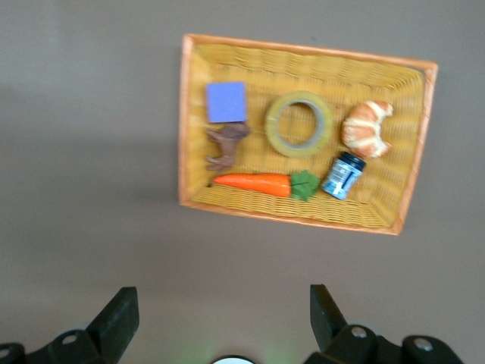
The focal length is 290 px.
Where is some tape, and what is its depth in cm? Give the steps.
Pixel: (305, 149)
Edges: (264, 124), (331, 124)
Apparent size = 331 − 264 = 67 px
True size ≈ 11.1 cm
Depth = focal length × true size / apparent size = 290 × 11.1 / 67 = 48.0 cm
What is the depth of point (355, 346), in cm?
9.6
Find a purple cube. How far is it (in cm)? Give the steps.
Pixel: (226, 96)
Edges: (225, 83), (227, 121)
Apparent size = √((227 − 225)² + (121 − 83)²) = 38 px
True size ≈ 6.0 cm
Depth = focal length × true size / apparent size = 290 × 6.0 / 38 = 45.8 cm
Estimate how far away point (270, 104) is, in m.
0.530
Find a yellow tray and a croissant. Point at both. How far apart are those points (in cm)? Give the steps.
Yellow tray: pixel (347, 79), depth ≈ 50.3 cm
Croissant: pixel (361, 130), depth ≈ 48.9 cm
Difference in the image plane ≈ 9.3 cm
Depth difference = 50.3 − 48.9 = 1.4 cm
Total distance = √(difference in the image plane² + depth difference²) = √(9.3² + 1.4²) = 9.4 cm
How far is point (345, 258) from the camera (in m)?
0.590
